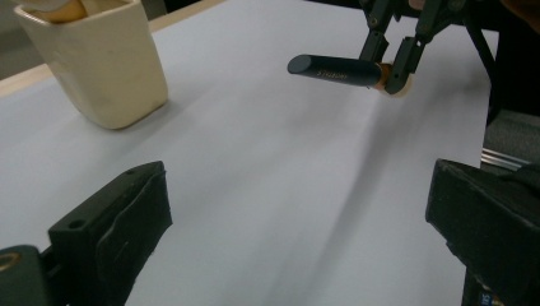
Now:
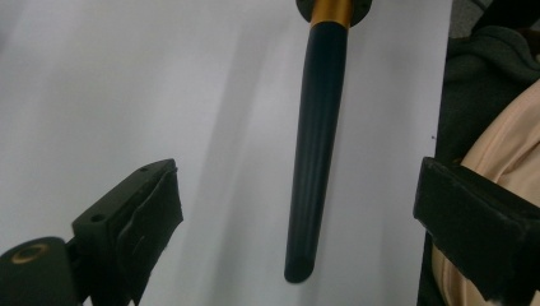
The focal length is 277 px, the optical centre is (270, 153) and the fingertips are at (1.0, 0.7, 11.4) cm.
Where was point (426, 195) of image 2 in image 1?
[439, 199]
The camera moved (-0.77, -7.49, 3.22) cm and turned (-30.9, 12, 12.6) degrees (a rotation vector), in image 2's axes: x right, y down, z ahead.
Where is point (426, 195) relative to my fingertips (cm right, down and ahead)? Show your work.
Match in image 1: (439, 199)
Lens distortion: small
With the camera's turn undone = (439, 199) rotated by (30.9, -12, -12.6) degrees = (367, 15)
Disparity in y = 15 - 195 = -180 px
Pixels from centre = 15 - 153 = -138 px
Depth = (focal length * move down - pixels from centre * move ahead) / disparity = (277 * (-7.49) - (-138) * 3.22) / (-180) = (-2074.73 - (-444.36)) / (-180) = -1630.37 / (-180) = 9.1 cm
Right of the camera = (x - centre x) * depth / focal length = (426 - 270) * 9.1 / 277 = 5.1 cm
Down from the camera = (y - centre y) * depth / focal length = (195 - 153) * 9.1 / 277 = 1.4 cm
Offset = (right, down, depth) - fingertips = (5.1, 1.4, 9.1) - (1.0, 0.7, 11.4) = (4.1, 0.7, -2.3) cm
Between the fingers? maybe
